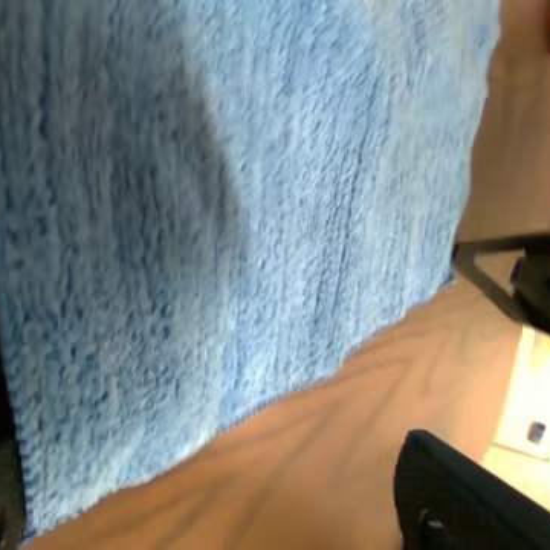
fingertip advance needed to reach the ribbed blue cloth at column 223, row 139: 4.2 cm.
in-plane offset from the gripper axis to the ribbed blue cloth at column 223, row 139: Right: 0.4 cm, then up: 5.1 cm.
